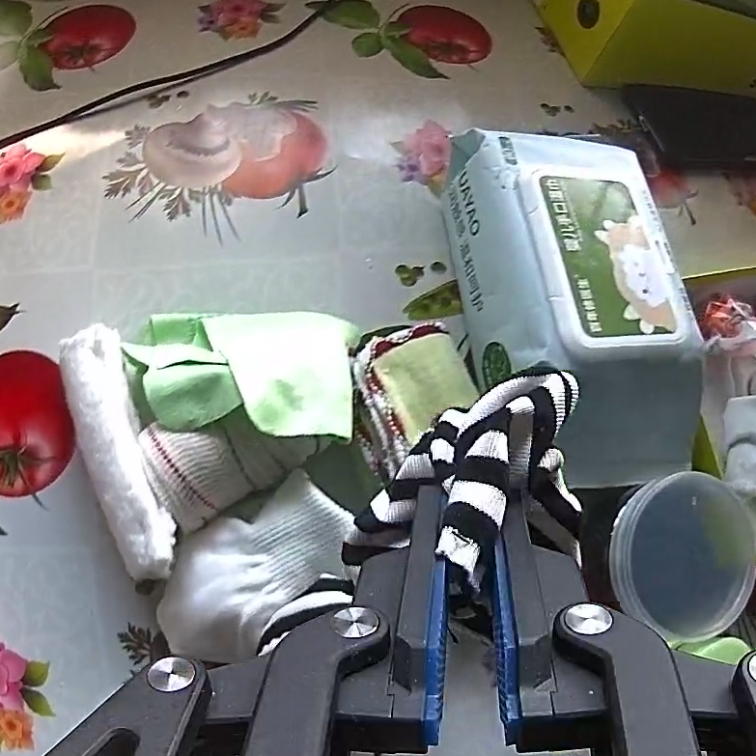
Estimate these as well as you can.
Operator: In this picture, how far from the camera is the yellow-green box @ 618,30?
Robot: Somewhere near 34.2 cm.
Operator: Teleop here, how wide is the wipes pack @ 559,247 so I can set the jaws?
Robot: Best guess: 10.0 cm.
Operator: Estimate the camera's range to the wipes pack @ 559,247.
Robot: It's 24.1 cm away.
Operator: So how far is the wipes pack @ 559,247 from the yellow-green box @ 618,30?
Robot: Roughly 20.8 cm.
